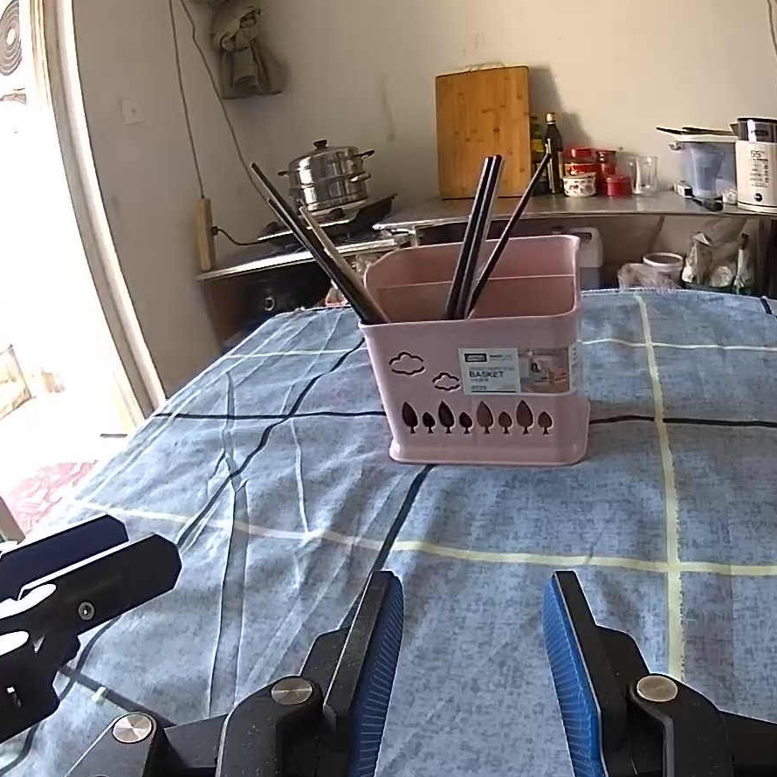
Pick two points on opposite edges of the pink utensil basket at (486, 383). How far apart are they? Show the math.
True size ≈ 14.0 cm
Edge pixels: (371, 362), (576, 349)
Size in pixels = √((576 - 371)² + (362 - 349)²) = 205 px
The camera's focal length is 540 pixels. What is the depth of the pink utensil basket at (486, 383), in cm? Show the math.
Distance = focal length · true size / size in pixels = 540 · 14.0 / 205 = 36.9 cm
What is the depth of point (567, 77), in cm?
135.6
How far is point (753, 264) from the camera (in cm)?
141.9
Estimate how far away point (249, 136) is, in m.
1.627
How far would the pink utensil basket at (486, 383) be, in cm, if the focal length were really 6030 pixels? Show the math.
Distance = focal length · true size / size in pixels = 6030 · 14.0 / 205 = 411.8 cm
